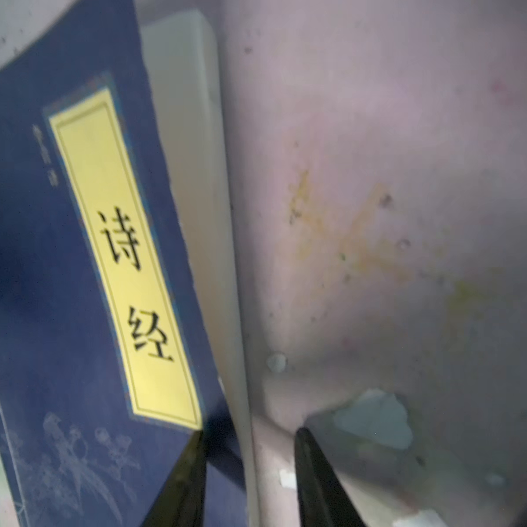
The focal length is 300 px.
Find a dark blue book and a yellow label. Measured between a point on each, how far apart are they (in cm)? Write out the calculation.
Dark blue book: at (41, 165), depth ≈ 9.4 cm
Yellow label: at (85, 125), depth ≈ 8.2 cm
Difference in the image plane ≈ 2.1 cm
Depth difference = 9.4 − 8.2 = 1.2 cm
Straight-line distance = √(difference in the image plane² + depth difference²) = √(2.1² + 1.2²) = 2.4 cm
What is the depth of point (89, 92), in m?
0.08
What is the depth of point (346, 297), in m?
0.08
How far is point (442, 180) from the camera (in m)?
0.07
